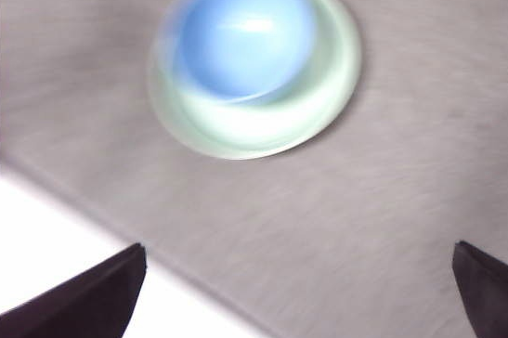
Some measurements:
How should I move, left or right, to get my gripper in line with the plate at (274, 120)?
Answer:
left
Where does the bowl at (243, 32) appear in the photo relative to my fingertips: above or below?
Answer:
above
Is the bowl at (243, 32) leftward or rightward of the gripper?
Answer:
left
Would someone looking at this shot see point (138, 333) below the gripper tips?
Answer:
yes
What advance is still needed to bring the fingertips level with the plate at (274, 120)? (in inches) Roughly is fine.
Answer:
11
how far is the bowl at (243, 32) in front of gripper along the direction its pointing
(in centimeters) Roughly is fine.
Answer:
34
